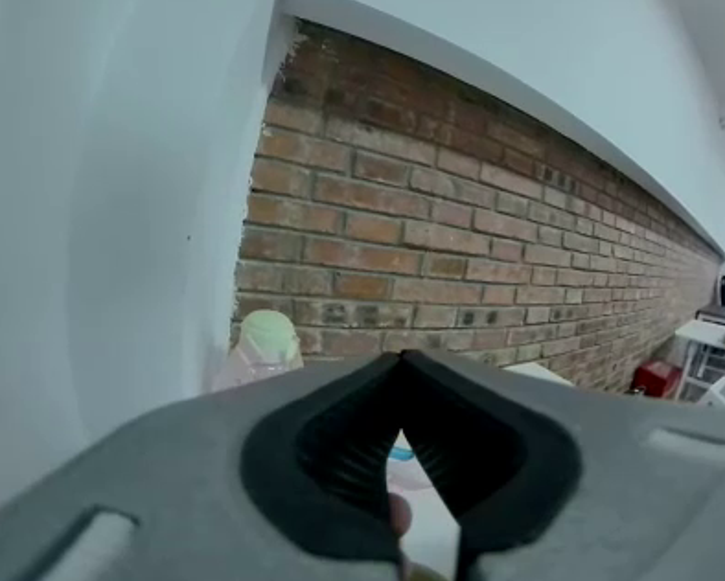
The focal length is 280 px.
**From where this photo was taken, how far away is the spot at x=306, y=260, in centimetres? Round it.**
50 centimetres

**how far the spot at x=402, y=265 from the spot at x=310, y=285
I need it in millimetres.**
185 millimetres

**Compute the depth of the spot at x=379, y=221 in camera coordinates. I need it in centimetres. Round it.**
52 centimetres

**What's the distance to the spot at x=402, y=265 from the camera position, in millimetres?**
560 millimetres

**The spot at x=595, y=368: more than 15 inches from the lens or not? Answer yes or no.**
Yes

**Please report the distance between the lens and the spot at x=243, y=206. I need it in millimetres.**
445 millimetres

